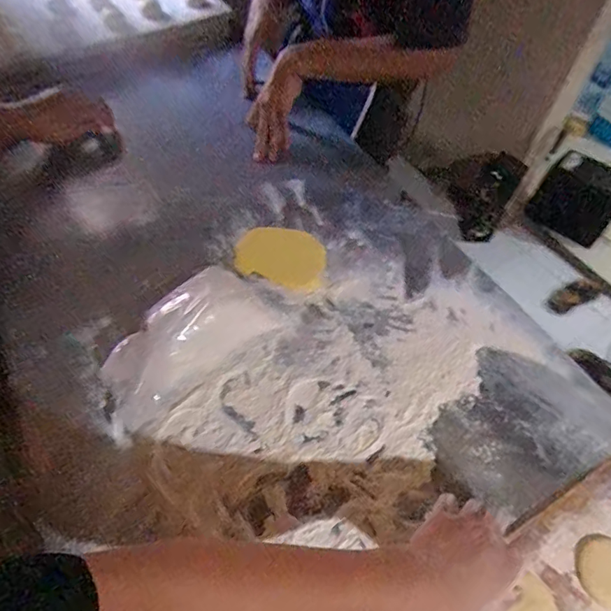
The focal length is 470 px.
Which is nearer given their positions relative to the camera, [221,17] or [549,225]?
[221,17]

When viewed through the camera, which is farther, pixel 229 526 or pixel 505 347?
pixel 505 347

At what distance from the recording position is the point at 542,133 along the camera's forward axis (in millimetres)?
1754

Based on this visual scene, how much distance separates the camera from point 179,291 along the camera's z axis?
23.22 inches

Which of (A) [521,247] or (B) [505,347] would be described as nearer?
(B) [505,347]

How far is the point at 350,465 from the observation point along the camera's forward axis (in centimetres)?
53.4

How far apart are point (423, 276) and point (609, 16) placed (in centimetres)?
137.8

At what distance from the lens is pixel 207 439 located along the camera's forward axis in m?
0.541

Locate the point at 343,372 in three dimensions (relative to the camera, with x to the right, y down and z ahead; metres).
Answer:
(0.049, 0.086, 0.602)

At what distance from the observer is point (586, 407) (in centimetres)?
58.7

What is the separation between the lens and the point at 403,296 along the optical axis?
2.237 feet

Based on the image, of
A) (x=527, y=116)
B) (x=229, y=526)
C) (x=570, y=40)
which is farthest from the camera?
(x=527, y=116)

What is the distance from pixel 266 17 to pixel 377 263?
1.843ft

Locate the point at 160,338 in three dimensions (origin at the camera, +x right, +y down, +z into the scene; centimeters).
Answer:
(-16.8, 3.8, 54.5)

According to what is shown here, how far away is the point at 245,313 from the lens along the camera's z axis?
1.983 ft

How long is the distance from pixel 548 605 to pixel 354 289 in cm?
41.8

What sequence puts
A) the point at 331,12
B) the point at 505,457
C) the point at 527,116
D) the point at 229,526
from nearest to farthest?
1. the point at 229,526
2. the point at 505,457
3. the point at 331,12
4. the point at 527,116

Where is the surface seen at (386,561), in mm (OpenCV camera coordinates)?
(63, 200, 368)

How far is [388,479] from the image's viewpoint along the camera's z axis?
0.526 metres

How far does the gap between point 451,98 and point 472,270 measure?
3.519 feet

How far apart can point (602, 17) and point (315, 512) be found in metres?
1.712

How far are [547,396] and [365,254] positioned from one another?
1.032 ft

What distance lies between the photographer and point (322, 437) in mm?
553
